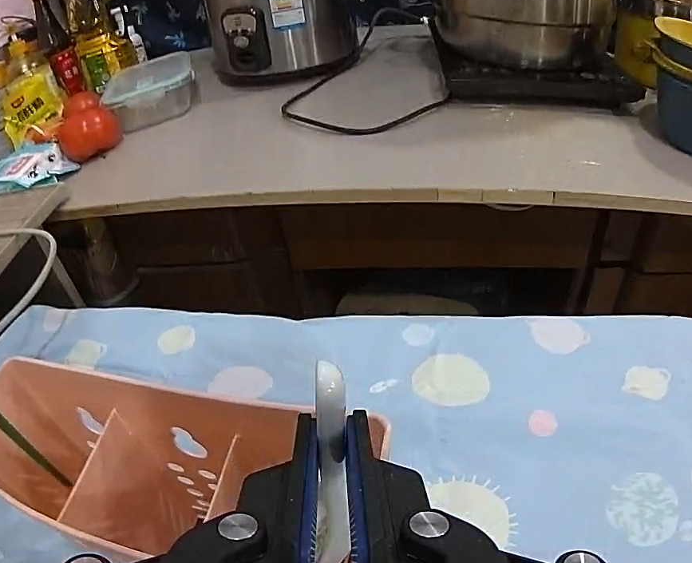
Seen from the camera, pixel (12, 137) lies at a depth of 26.3 inches.
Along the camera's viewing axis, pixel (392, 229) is 24.8 inches out.
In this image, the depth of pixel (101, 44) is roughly 29.5 inches.
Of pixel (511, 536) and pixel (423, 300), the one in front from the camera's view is pixel (511, 536).
